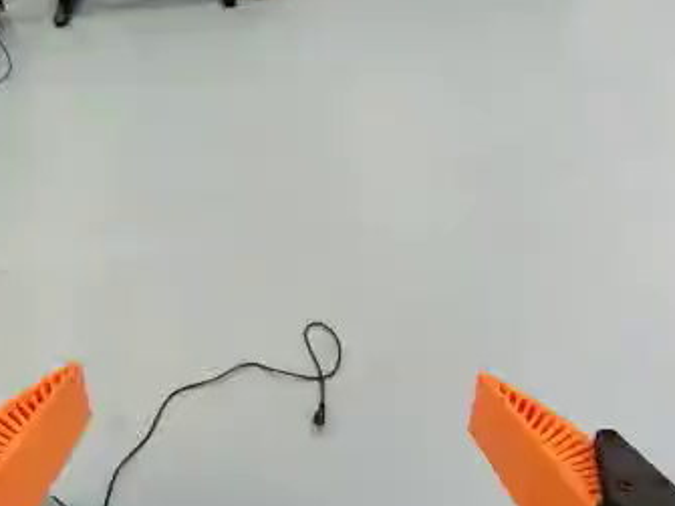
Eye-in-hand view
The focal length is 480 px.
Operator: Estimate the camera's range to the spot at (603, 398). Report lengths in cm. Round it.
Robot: 119
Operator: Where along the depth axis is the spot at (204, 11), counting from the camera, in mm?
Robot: 2549
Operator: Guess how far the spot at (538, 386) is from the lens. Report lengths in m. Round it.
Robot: 1.20
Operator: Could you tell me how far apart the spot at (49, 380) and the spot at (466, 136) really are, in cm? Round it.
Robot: 182
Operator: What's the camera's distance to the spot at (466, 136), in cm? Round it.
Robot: 183
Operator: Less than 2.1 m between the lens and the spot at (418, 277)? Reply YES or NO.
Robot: YES.
